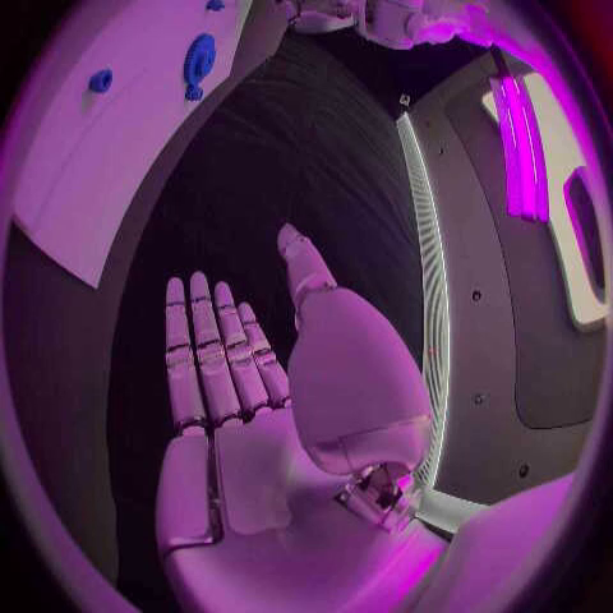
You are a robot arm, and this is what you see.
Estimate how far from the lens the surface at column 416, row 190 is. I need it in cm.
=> 150.3 cm
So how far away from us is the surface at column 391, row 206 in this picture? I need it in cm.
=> 126.5 cm
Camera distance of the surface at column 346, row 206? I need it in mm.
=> 987 mm
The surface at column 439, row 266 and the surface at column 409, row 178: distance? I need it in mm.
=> 973 mm
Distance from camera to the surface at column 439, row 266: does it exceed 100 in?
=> no
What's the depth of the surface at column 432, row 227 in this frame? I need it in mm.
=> 1354 mm
